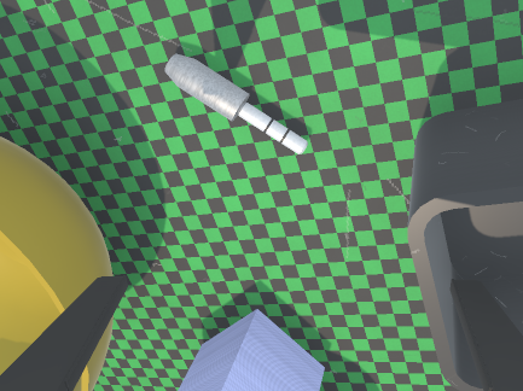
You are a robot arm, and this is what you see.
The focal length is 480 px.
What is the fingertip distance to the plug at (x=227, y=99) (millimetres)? 77 mm
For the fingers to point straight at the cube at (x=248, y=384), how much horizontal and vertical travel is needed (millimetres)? 23 mm to the left, then 98 mm down
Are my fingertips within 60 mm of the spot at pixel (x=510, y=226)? no
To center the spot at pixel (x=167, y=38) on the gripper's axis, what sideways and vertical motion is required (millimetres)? 52 mm to the left, then 49 mm up
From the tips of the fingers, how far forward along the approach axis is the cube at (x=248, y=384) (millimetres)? 42 mm
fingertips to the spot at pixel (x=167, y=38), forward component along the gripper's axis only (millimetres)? 83 mm
